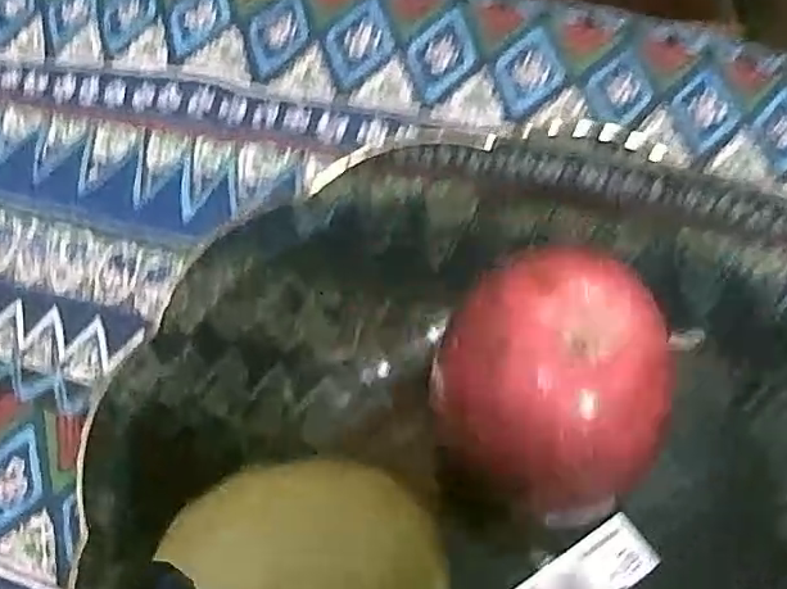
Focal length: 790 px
i wonder if the pinkish-red apple is wider than 3 cm
Reply YES or NO. YES.
Depth estimate for the pinkish-red apple, please. Use a full sentence. In camera coordinates, the pinkish-red apple has a depth of 19.4 cm.
